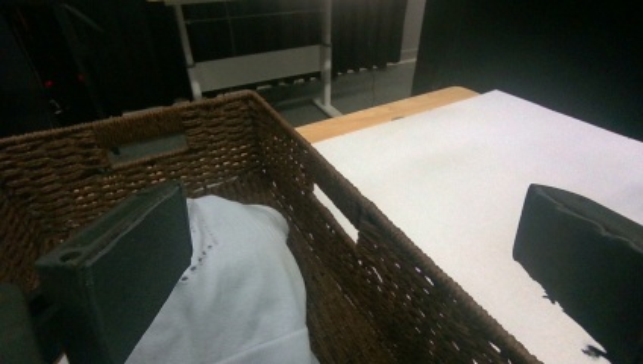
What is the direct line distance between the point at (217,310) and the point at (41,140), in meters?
Straight line: 0.261 meters.
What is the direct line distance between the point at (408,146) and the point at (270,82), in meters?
Straight line: 1.994 meters.
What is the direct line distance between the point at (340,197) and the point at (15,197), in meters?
Straight line: 0.317 meters.
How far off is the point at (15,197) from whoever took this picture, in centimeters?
I'd estimate 31.6 centimeters.
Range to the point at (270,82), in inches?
92.1 inches.
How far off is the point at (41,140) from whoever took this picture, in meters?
Estimated at 0.307 meters.
